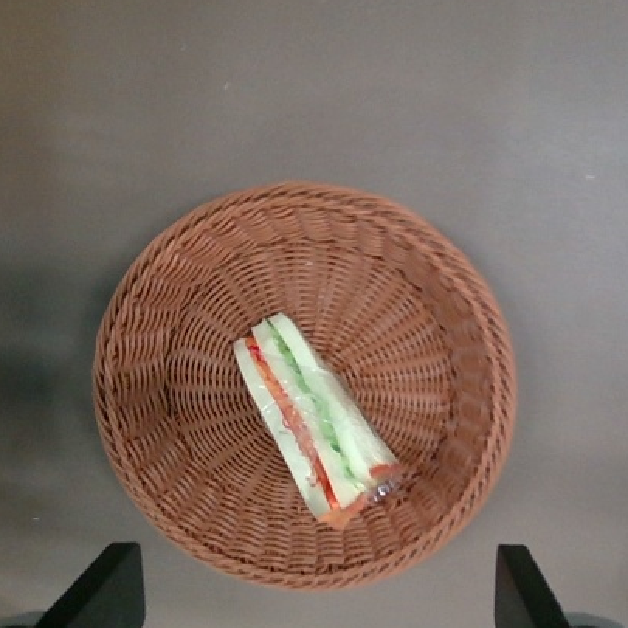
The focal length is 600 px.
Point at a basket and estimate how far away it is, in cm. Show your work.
Location: (172, 312)
Edge pixels: (93, 386), (514, 386)
Size in the image = 514 − 93 = 421 px
True size ≈ 29.1 cm
Distance = focal length × true size / size in the image = 600 × 29.1 / 421 = 41.5 cm
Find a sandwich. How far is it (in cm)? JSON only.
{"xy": [315, 420], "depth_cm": 38.0}
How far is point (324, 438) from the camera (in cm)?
37.1
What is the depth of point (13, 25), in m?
0.41
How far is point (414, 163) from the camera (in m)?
0.43
